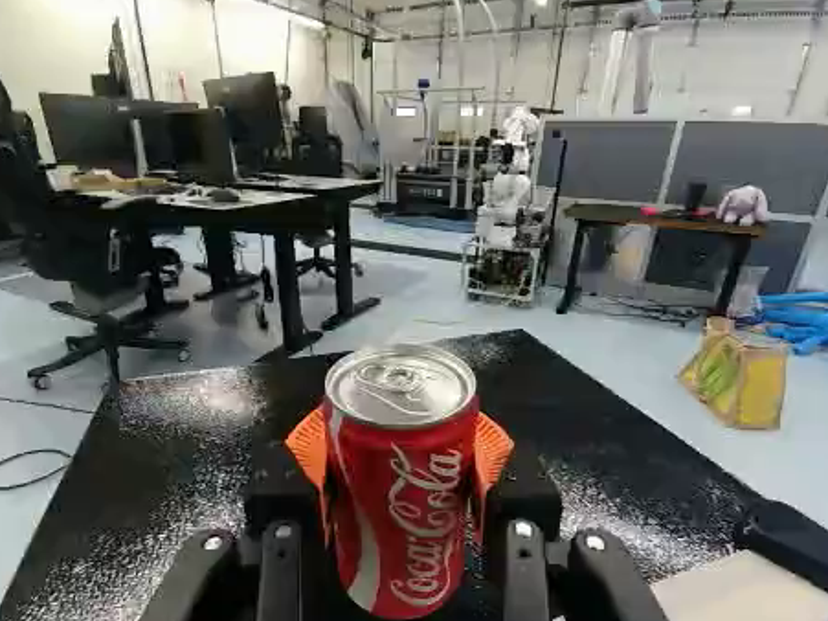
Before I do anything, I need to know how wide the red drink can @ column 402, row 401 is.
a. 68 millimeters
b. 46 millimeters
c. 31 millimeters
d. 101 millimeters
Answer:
b
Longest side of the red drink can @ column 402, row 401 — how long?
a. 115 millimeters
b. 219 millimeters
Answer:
a
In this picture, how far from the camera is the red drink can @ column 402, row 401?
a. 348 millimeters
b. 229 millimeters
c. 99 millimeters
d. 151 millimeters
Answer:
d
